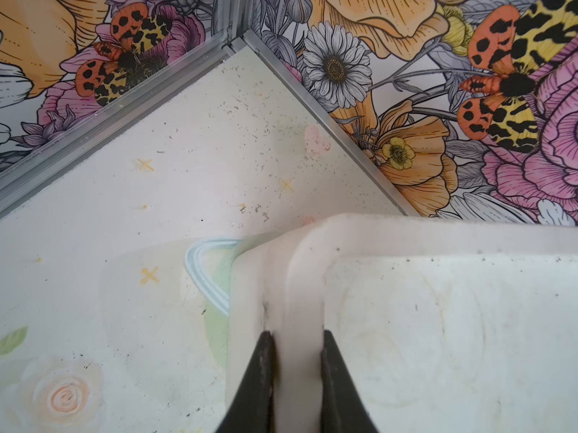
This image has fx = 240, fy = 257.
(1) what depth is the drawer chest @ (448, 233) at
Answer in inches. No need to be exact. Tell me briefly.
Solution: About 4 inches.
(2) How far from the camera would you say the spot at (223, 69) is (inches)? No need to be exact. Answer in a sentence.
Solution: It's 16 inches away.
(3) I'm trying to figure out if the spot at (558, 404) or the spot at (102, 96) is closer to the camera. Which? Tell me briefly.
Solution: Going with the spot at (558, 404).
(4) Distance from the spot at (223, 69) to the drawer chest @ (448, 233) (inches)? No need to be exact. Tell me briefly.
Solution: Close to 16 inches.
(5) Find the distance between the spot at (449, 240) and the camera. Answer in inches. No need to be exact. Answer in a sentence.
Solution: It's 4 inches away.
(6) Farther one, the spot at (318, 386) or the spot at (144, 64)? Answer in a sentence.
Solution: I'd go with the spot at (144, 64).
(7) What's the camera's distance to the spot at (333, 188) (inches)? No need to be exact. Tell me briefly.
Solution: About 16 inches.
